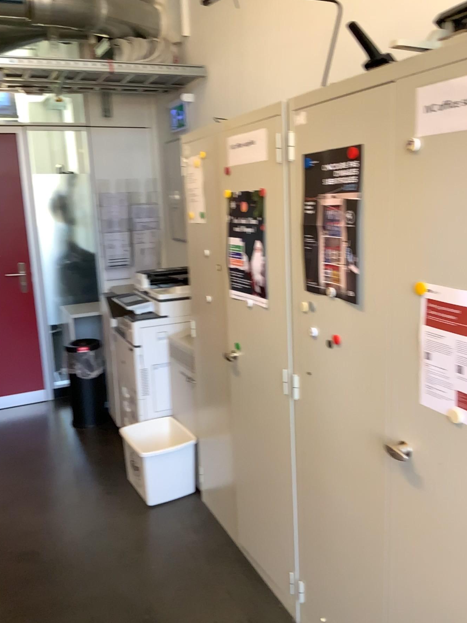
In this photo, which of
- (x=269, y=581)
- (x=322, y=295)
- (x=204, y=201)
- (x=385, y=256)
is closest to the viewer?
(x=385, y=256)

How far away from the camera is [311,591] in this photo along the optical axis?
2.06 meters

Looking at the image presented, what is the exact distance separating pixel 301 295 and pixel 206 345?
99 centimetres

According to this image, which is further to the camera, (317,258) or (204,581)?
(204,581)

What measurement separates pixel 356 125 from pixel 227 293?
42.7 inches

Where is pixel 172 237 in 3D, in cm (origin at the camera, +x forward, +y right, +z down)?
(459, -50, -60)

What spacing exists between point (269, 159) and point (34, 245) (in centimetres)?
297

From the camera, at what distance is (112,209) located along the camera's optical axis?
14.8ft

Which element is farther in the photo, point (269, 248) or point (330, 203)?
point (269, 248)

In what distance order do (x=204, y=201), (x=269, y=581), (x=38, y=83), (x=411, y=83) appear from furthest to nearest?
1. (x=38, y=83)
2. (x=204, y=201)
3. (x=269, y=581)
4. (x=411, y=83)

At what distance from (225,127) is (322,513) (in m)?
1.49

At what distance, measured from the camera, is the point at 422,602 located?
4.80ft

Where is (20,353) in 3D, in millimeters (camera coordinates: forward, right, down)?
(4473, -1703, 334)

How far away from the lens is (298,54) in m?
2.61

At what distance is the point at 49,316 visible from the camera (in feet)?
14.8

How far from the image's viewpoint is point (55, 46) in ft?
11.5

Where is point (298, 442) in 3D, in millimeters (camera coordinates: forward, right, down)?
(1996, 231, 465)

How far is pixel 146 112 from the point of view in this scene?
4559mm

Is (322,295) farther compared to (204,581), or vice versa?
(204,581)

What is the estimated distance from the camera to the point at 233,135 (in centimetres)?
216

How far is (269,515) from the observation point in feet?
7.48

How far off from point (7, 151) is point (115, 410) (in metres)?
2.09

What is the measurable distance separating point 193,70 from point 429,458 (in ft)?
9.63
